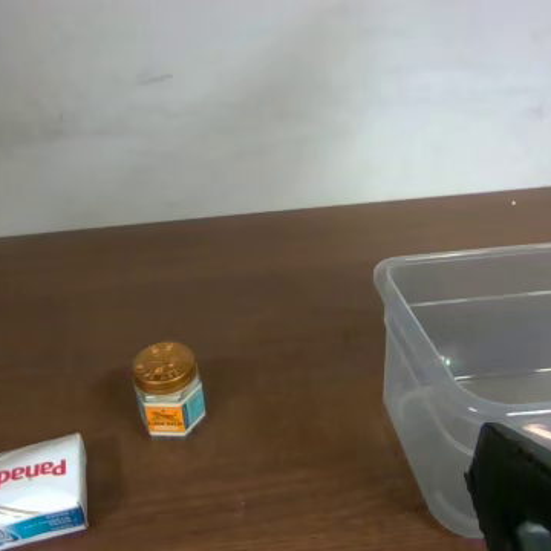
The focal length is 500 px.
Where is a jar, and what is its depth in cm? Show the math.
Location: (167, 383)
Edge pixels: (159, 343), (178, 436)
Size in the image = sqrt((178 - 159)**2 + (436 - 343)**2) = 95 px
Actual size ~ 5.9 cm
Distance from the camera = focal length * actual size / size in the image = 500 * 5.9 / 95 = 31.1 cm
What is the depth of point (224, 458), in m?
0.301
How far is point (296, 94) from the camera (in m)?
0.563
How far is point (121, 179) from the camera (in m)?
0.595
